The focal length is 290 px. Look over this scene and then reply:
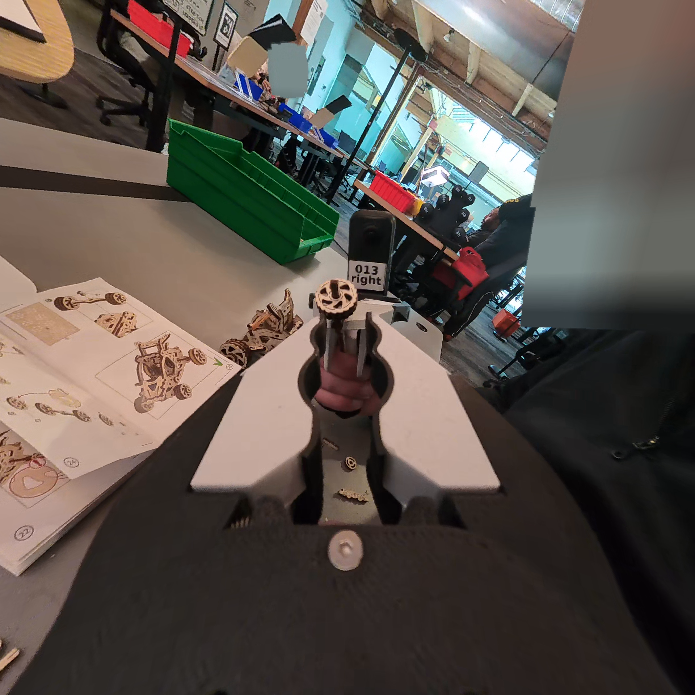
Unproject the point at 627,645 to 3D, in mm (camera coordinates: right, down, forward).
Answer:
(41, 43, 42)

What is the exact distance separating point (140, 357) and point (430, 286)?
6.983 feet

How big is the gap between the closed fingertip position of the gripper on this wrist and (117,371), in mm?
198

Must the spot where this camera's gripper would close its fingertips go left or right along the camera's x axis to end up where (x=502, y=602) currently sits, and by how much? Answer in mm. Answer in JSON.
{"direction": "right", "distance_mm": 23}

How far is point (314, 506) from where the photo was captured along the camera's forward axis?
245 millimetres

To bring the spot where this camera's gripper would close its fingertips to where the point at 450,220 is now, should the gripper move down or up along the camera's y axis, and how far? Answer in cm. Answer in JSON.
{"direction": "up", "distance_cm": 74.8}

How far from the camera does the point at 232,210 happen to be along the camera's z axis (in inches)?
20.72

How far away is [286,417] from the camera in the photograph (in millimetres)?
79

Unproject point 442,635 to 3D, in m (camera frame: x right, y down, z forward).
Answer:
(0.013, 0.040, 0.040)

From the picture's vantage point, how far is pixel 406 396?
86mm

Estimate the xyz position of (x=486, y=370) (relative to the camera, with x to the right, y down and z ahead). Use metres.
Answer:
(1.417, 0.238, 2.976)

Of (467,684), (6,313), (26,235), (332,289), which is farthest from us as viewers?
(26,235)

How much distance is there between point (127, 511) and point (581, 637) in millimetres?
79

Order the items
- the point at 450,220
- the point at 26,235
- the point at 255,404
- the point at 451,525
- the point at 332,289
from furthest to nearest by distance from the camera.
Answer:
the point at 450,220 > the point at 26,235 > the point at 332,289 > the point at 255,404 > the point at 451,525

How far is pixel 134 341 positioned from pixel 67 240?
6.94 inches

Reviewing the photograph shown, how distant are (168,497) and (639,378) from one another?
31.2 cm

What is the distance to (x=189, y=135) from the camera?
1.591ft

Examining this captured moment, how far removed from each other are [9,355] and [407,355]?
0.253 metres

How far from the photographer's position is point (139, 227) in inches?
15.74

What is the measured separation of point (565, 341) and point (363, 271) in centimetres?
26.1

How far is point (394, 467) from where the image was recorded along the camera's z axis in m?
0.068

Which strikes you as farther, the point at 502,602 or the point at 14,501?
the point at 14,501

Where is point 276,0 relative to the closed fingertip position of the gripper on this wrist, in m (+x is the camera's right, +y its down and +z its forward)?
(-1.187, -5.775, 4.715)

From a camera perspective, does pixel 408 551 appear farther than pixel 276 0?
No

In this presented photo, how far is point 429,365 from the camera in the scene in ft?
0.323

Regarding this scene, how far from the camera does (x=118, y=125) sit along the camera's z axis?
2.409 m

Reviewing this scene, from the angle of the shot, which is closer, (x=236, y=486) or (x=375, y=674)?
(x=375, y=674)
